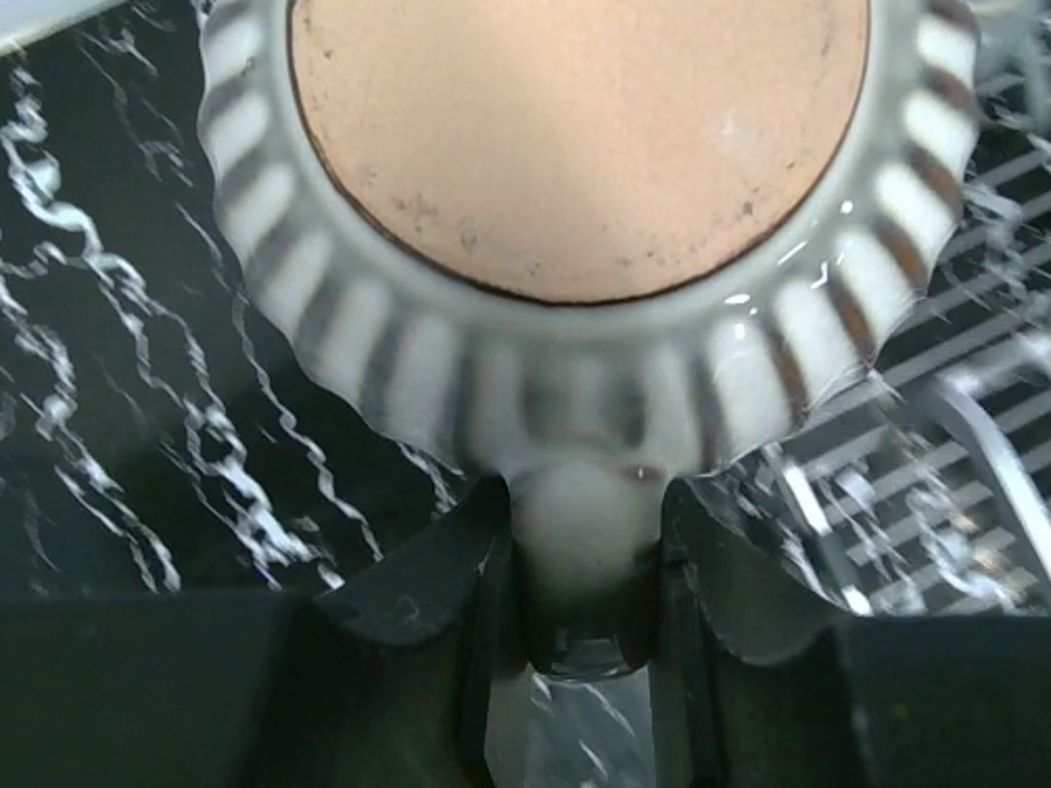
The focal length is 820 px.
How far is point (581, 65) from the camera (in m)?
0.08
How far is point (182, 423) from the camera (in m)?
0.42
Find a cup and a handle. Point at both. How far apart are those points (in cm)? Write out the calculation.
Cup: pixel (590, 147), depth: about 8.1 cm
Handle: pixel (586, 513), depth: about 9.5 cm
Offset across the image: about 3.9 cm
Depth offset = 9.5 - 8.1 = 1.4 cm
Total distance = sqrt(offset across the image^2 + depth offset^2) = sqrt(3.9^2 + 1.4^2) = 4.1 cm
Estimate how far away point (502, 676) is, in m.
0.08
